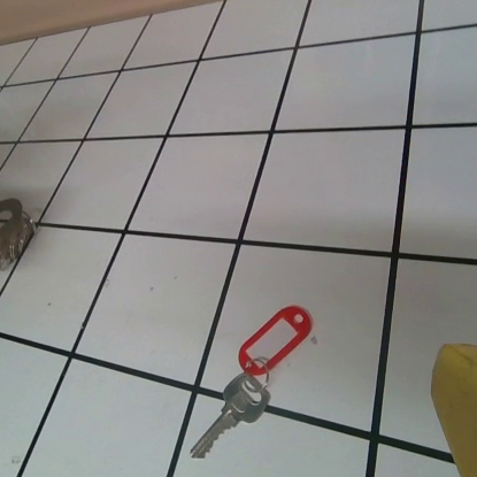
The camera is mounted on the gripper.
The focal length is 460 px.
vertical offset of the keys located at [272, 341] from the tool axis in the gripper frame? 0.117 m down
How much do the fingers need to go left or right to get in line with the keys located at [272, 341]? 0.042 m to the right
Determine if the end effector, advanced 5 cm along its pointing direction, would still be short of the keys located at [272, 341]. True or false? true
